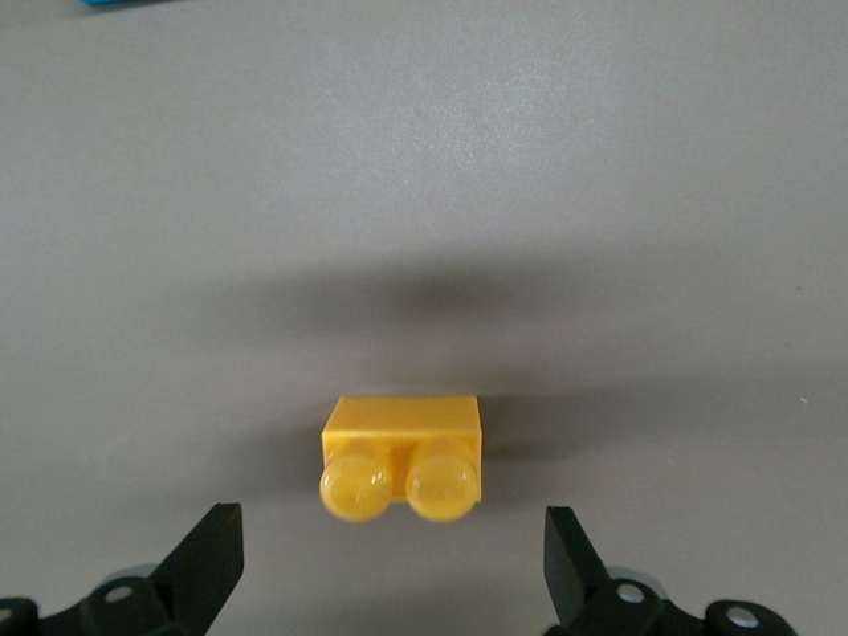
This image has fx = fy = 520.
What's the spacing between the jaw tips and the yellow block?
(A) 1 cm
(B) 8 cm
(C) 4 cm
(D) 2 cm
C

